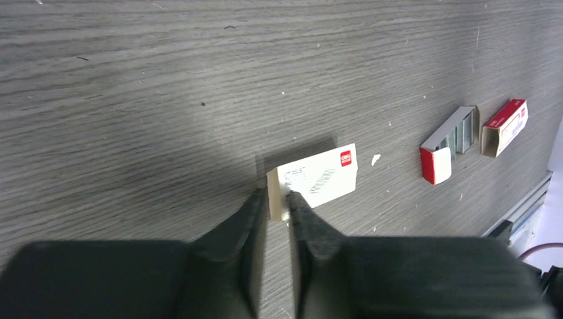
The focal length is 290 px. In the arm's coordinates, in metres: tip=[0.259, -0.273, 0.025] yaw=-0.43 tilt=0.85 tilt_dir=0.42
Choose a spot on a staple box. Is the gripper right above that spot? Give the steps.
Staple box: pixel (505, 125)
Where the gripper would land: (276, 195)
Gap right in the picture ~ 0.289 m
Gap up in the picture ~ 0.011 m
Picture right, in the arm's axes = (cos(yaw), sin(yaw)) = (cos(-0.43), sin(-0.43)) = (0.909, -0.417)
Picture up, in the arm's axes = (-sin(yaw), cos(yaw)) = (0.417, 0.909)
Move = gap right * picture right + gap up * picture up = 0.289 * (0.909, -0.417) + 0.011 * (0.417, 0.909) = (0.267, -0.111) m
New position = tip + move = (0.259, -0.273) + (0.267, -0.111) = (0.526, -0.384) m
Length of the move = sqrt(0.267**2 + (-0.111)**2) = 0.289 m
Lined up (within 0.02 m)? 0.289 >= 0.02, so no
